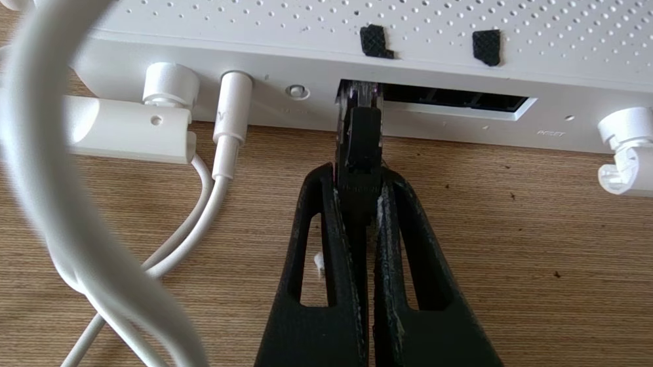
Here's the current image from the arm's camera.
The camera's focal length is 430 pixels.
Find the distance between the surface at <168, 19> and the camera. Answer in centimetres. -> The surface at <168, 19> sits about 10 cm away.
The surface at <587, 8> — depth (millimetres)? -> It's roughly 121 mm from the lens.
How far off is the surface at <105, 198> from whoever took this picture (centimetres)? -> I'd say 12 cm.
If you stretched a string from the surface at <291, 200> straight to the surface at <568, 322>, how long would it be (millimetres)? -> Around 84 mm.
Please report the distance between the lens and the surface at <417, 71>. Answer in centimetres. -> Roughly 11 cm.
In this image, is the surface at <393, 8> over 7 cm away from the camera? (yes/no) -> Yes.
